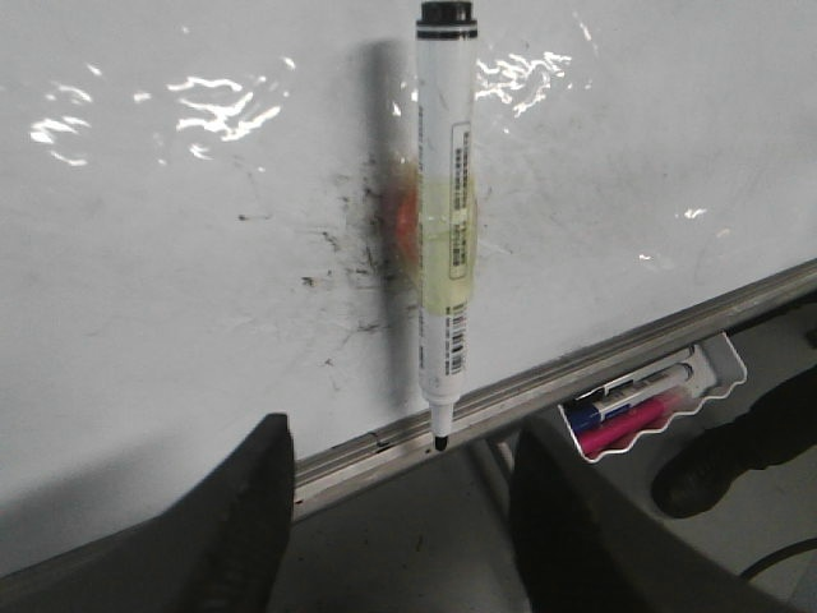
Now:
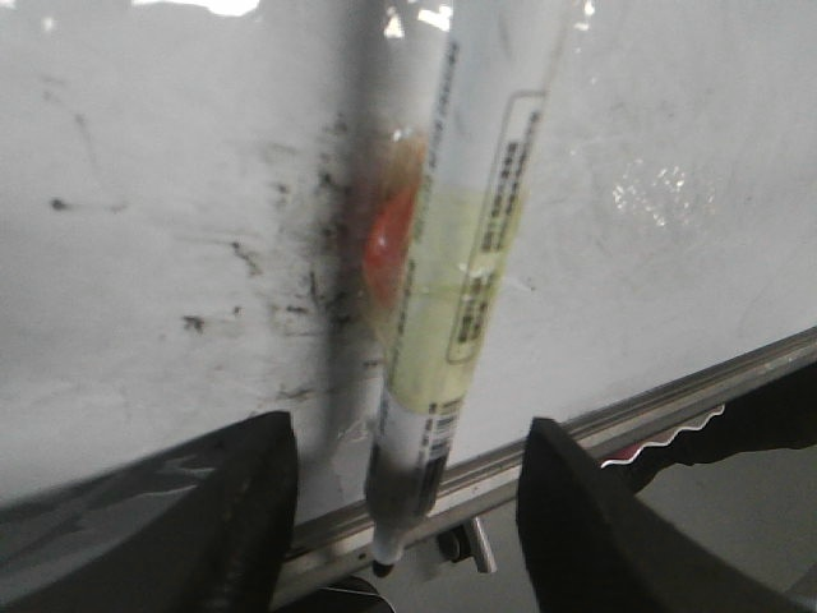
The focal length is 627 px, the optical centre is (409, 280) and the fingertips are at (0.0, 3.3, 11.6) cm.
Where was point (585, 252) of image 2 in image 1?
[543, 224]
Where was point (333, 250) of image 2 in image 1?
[378, 233]
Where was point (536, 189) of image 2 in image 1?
[496, 185]
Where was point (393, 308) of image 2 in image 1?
[417, 258]
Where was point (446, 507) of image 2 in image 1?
[482, 418]
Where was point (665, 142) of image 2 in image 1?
[581, 144]
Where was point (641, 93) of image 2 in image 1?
[553, 116]
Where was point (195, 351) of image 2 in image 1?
[310, 299]
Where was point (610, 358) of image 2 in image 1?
[587, 304]
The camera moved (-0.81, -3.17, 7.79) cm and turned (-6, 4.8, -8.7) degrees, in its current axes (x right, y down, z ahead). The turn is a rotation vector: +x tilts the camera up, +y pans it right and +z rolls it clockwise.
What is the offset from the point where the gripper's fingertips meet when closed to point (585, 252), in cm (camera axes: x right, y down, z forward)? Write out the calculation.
Match in image 1: (543, 224)
Lens distortion: small
Corrected for the turn = (543, 224) rotated by (6, -4.8, 8.7) degrees = (502, 176)
Parallax in x = 502 − 585 = -83 px
Pixels from centre = 502 − 409 = 93 px
Depth = (focal length × move right − pixels from centre × move ahead) / parallax = (627 × (-0.81) − 93 × 7.79) / (-83) = (-507.87 − 724.47) / (-83) = -1232.34 / (-83) = 14.8 cm
Right of the camera = (x − centre x) × depth / focal length = (585 − 409) × 14.8 / 627 = 4.2 cm
Down from the camera = (y − centre y) × depth / focal length = (252 − 280) × 14.8 / 627 = -0.7 cm
Offset = (right, down, depth) − fingertips = (4.2, -0.7, 14.8) − (0.0, 3.3, 11.6) = (4.2, -4.0, 3.2) cm
Would closing now pinch that exact spot? no
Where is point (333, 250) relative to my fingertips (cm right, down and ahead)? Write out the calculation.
Match in image 1: (378, 233)
Lens distortion: small
Corrected for the turn = (378, 233) rotated by (6, -4.8, 8.7) degrees = (337, 158)
Parallax in y = 158 − 250 = -92 px
Pixels from centre = 158 − 280 = -122 px
Depth = (focal length × move down − pixels from centre × move ahead) / parallax = (627 × (-3.17) − (-122) × 7.79) / (-92) = (-1987.59 − (-950.38)) / (-92) = -1037.21 / (-92) = 11.3 cm
Right of the camera = (x − centre x) × depth / focal length = (333 − 409) × 11.3 / 627 = -1.4 cm
Down from the camera = (y − centre y) × depth / focal length = (250 − 280) × 11.3 / 627 = -0.5 cm
Offset = (right, down, depth) − fingertips = (-1.4, -0.5, 11.3) − (0.0, 3.3, 11.6) = (-1.4, -3.8, -0.3) cm
Would closing now pinch that exact spot? no
